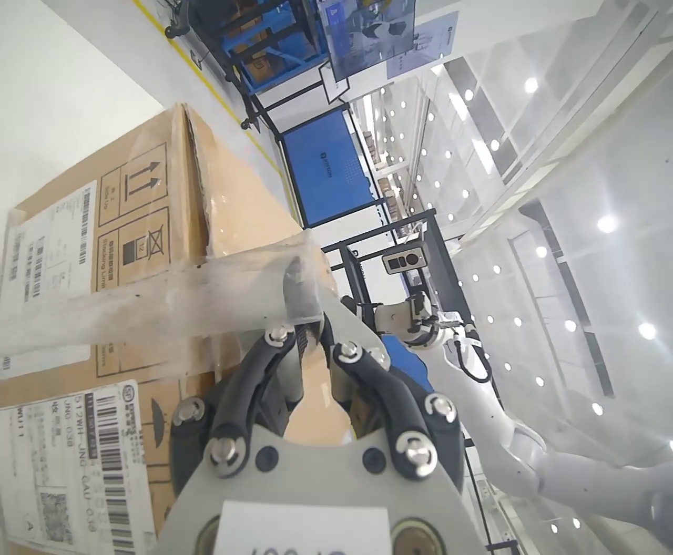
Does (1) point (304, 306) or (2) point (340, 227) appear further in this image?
(2) point (340, 227)

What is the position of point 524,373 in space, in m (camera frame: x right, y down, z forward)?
(3.956, 1.785, 4.697)

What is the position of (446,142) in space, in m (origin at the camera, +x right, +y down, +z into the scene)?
(2.466, -2.772, 4.861)

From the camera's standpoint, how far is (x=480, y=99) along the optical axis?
4034mm

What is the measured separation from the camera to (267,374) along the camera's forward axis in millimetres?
80

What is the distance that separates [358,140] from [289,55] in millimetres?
1235

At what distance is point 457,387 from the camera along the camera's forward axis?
0.44m

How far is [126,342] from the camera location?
0.339 feet

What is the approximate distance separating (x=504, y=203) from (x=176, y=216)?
5.39 meters

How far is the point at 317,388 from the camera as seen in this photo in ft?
0.68

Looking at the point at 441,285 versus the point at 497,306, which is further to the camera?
the point at 497,306

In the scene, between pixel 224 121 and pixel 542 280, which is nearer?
pixel 224 121

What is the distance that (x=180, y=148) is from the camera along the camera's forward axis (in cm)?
11.9

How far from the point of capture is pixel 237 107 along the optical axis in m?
2.51

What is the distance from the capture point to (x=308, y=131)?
3486 mm

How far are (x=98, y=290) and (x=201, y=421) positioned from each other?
94 millimetres

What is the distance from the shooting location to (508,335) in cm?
503.2

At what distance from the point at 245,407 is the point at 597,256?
5.33 metres

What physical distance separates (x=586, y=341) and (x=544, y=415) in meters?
1.72

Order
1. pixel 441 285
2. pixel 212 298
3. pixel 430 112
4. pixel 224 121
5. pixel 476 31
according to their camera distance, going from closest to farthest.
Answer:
1. pixel 212 298
2. pixel 441 285
3. pixel 224 121
4. pixel 476 31
5. pixel 430 112

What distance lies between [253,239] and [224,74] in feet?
10.44

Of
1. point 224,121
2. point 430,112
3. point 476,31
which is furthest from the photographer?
point 430,112

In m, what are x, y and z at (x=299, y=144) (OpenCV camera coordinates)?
(-0.313, -1.934, 3.506)
